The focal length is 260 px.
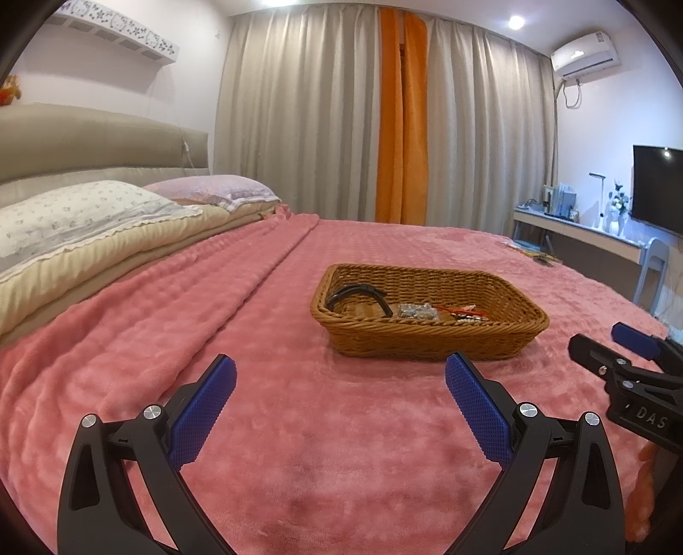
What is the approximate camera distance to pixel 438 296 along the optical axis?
1.324ft

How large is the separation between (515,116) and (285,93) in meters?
2.016

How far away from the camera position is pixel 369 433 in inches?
7.22

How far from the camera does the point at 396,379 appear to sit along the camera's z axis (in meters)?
0.249

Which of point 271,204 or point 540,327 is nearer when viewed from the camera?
point 540,327

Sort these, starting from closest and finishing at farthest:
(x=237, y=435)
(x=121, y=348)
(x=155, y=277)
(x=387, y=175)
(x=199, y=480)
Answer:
(x=199, y=480), (x=237, y=435), (x=121, y=348), (x=155, y=277), (x=387, y=175)

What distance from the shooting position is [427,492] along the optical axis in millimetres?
129

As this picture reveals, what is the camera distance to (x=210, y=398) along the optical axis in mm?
82

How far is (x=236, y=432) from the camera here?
171 mm

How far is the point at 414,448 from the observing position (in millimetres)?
168

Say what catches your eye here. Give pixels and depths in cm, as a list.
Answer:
- wicker basket [427, 342]: 25.8 cm
- pink blanket [179, 325]: 29.1 cm

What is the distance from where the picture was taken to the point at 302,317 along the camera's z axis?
0.367 m

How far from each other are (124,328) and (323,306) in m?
0.272

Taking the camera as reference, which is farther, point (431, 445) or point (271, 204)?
point (271, 204)

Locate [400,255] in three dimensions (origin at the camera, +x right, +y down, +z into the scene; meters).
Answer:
(0.170, -0.080, 0.739)

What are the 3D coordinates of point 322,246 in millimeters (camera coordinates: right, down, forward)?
(-57, -111, 790)

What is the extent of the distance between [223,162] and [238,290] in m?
2.035

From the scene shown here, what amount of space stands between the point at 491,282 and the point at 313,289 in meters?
0.310
